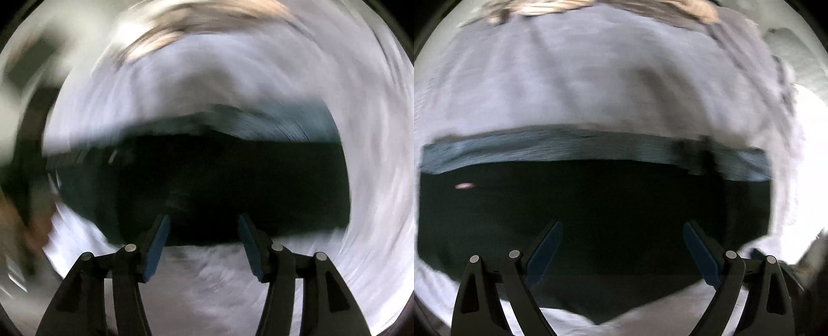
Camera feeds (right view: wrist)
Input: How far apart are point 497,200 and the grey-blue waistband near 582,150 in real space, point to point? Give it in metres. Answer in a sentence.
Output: The estimated distance from the grey-blue waistband near 582,150 to point 497,200 is 0.105 metres.
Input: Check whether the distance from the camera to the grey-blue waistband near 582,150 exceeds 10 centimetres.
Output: yes
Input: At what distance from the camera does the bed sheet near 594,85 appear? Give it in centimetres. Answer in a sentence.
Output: Looking through the camera, the bed sheet near 594,85 is about 17.9 centimetres away.
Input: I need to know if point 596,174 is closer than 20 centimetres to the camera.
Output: yes
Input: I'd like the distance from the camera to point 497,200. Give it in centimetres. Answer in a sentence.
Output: The depth of point 497,200 is 12.7 centimetres.
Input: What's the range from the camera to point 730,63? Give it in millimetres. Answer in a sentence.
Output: Relative to the camera, point 730,63 sits at a depth of 282 millimetres.
